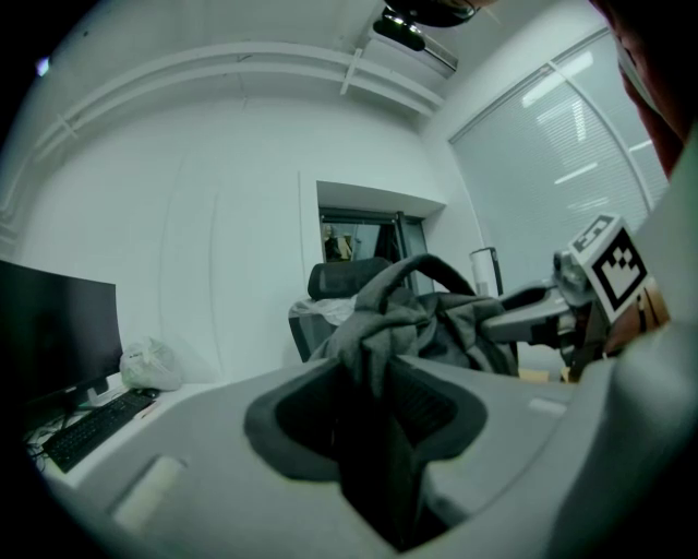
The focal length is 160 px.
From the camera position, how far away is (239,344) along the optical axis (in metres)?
0.702

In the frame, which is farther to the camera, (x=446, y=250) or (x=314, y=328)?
(x=446, y=250)

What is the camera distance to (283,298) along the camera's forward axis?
81.1 centimetres

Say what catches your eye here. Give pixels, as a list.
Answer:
- cloth (406, 318)

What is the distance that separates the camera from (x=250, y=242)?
0.790 metres

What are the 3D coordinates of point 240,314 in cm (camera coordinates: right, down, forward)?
(-57.7, 18.6, 72.6)

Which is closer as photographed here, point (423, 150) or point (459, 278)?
point (459, 278)

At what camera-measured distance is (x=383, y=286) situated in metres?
0.132

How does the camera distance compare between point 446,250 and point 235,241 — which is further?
point 446,250

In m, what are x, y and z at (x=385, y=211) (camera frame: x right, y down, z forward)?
(0.297, -0.644, 1.499)

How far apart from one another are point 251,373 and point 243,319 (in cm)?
29.0

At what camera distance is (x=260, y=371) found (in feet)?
2.346

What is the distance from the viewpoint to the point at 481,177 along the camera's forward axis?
3.748 ft

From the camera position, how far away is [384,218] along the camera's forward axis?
151.6 centimetres

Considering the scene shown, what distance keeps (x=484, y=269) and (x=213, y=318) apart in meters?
1.489

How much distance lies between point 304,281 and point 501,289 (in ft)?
3.607

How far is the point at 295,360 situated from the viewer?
0.782 m

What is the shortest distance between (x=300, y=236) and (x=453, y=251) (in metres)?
1.393
